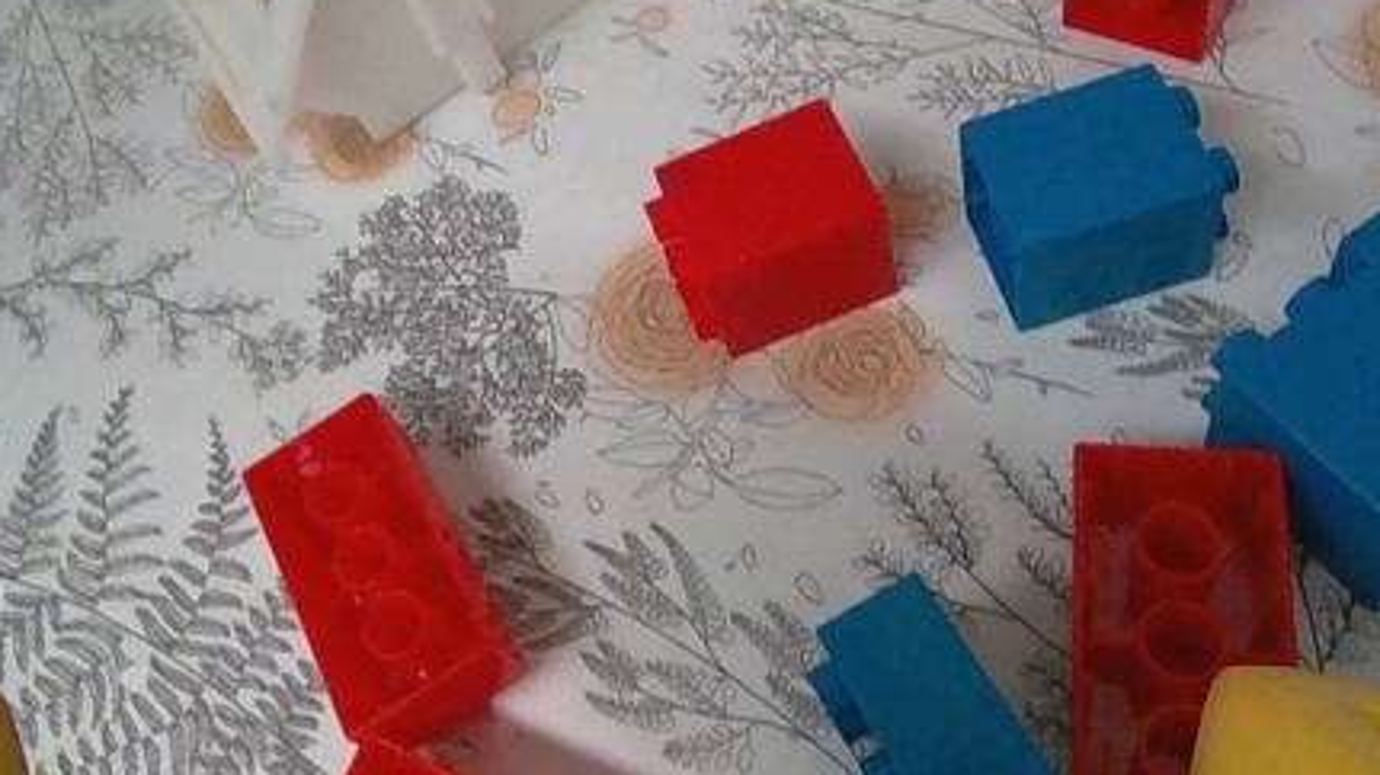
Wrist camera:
1. After a horizontal flip of the picture, would the blue brick near (955, 747) sit further to the right or left than the red brick near (379, 555)?
Left
2. Sweeping your gaze from the left side of the picture, which of the blue brick near (955, 747) or the red brick near (379, 555) would you notice later?
The blue brick
